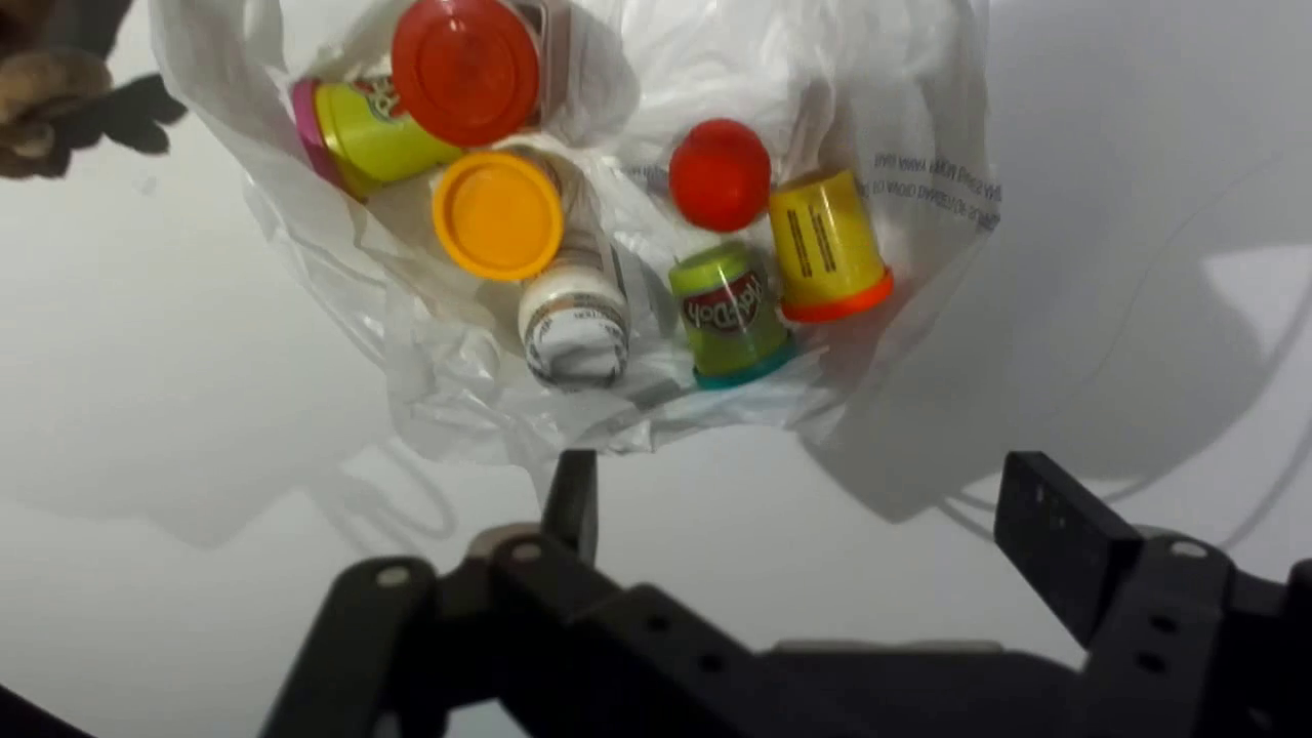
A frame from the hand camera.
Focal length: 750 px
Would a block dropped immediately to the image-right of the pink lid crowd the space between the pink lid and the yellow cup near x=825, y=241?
yes
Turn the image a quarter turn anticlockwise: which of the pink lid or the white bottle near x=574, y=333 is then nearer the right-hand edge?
the white bottle
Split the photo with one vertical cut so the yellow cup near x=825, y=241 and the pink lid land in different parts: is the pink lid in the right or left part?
left
